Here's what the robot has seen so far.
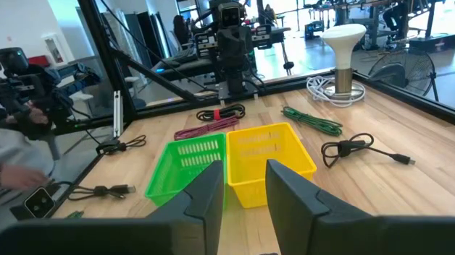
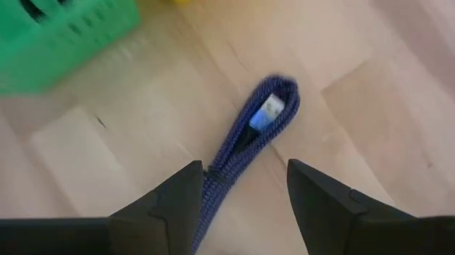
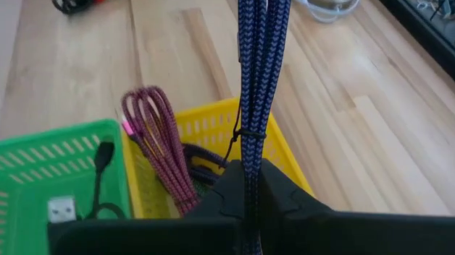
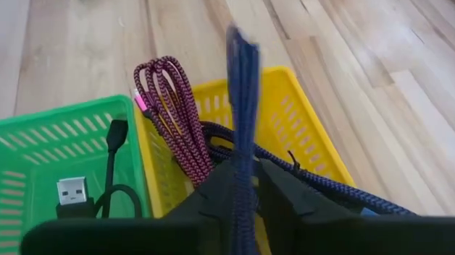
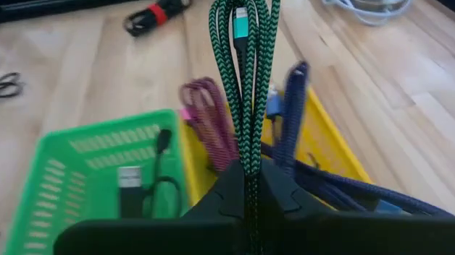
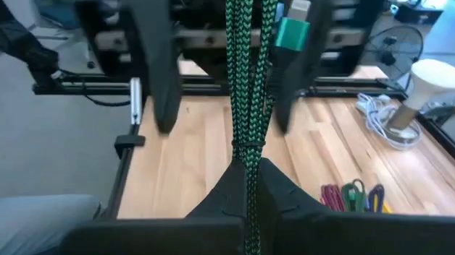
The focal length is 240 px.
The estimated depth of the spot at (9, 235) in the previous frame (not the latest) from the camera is 6 inches.
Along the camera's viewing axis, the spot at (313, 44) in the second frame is 6 inches out.
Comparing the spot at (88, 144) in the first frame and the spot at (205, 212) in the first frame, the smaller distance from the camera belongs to the spot at (205, 212) in the first frame.
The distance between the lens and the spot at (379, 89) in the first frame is 24 inches.
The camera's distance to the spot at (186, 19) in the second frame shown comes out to 6 inches.
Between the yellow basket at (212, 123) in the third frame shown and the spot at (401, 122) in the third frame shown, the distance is 9 inches.
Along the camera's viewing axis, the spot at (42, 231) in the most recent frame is 23 inches out.
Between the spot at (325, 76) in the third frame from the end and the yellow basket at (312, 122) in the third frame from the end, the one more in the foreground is the yellow basket at (312, 122) in the third frame from the end.
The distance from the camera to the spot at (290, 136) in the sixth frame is 22 inches.
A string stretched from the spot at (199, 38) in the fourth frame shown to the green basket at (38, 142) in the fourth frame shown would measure 7 inches.
